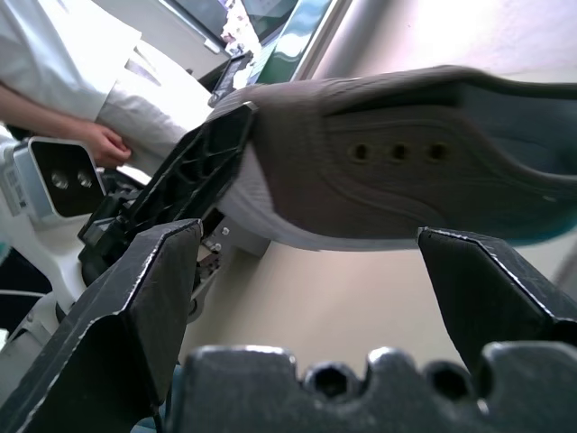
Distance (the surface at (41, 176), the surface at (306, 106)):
126 mm
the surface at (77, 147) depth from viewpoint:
180 mm
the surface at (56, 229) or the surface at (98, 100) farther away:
the surface at (98, 100)
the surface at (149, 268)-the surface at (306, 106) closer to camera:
the surface at (149, 268)
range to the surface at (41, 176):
162 mm
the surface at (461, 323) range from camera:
84 mm
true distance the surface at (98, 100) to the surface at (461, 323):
836 mm
